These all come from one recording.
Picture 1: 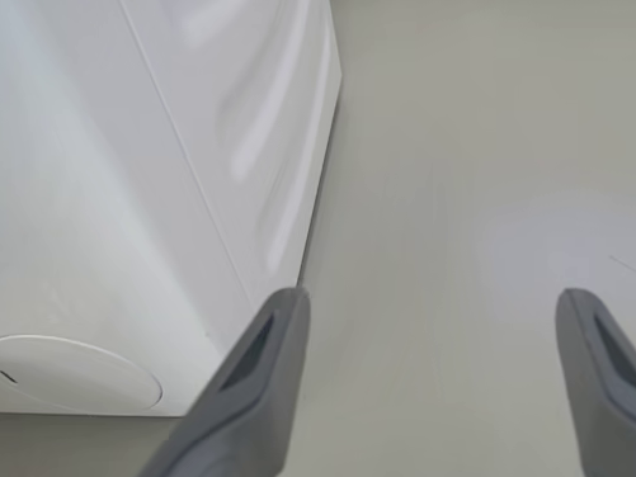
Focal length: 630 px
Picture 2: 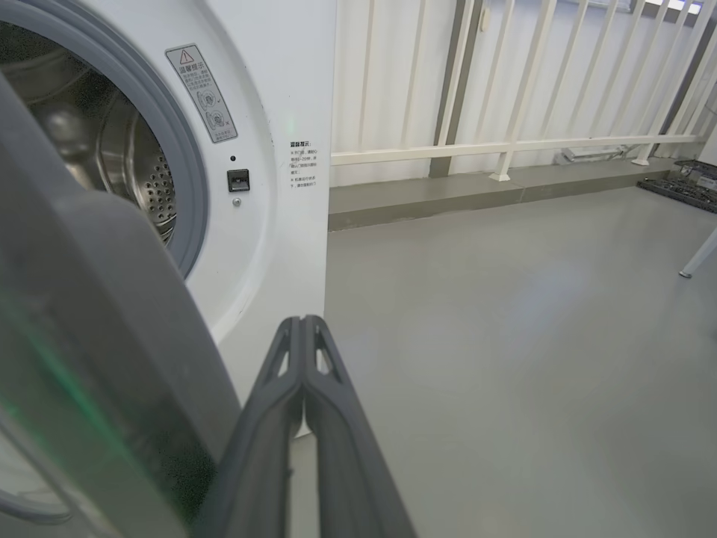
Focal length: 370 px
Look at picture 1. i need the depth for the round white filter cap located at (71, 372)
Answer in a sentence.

It's 40.7 cm away.

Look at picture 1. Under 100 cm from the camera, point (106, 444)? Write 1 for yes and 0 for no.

1

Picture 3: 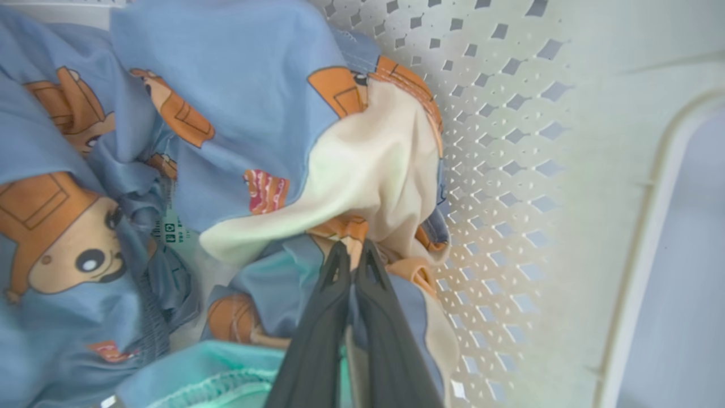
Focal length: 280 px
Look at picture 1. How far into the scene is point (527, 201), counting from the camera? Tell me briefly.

Looks like 55.7 cm.

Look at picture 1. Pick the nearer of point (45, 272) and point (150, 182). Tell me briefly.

point (150, 182)

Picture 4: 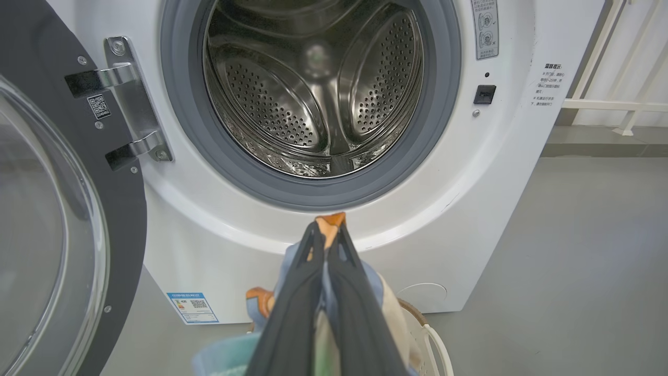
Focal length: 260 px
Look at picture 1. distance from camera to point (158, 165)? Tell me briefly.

Looks like 28.4 cm.

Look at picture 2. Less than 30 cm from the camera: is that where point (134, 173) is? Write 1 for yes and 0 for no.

0

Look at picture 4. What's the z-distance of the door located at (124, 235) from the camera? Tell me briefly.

25.4 cm, roughly.

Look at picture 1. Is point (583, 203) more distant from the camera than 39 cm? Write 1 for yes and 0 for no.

1

